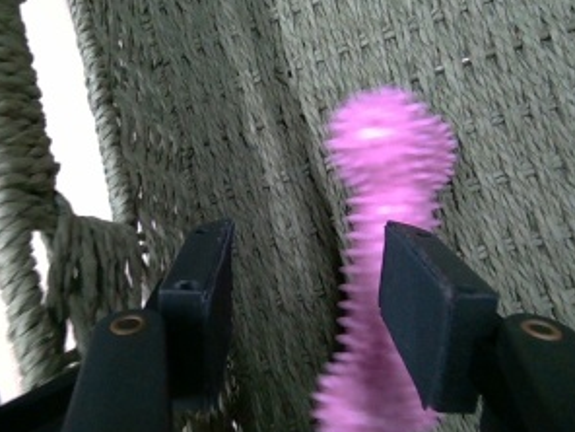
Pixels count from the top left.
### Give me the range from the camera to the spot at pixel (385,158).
Approximately 6.5 inches.

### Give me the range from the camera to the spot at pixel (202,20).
Approximately 7.7 inches.

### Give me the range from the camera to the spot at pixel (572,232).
Approximately 6.7 inches.

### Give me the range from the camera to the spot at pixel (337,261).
Approximately 7.2 inches.

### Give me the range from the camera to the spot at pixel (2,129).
Approximately 3.1 inches.

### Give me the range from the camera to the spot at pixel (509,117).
Approximately 6.9 inches.

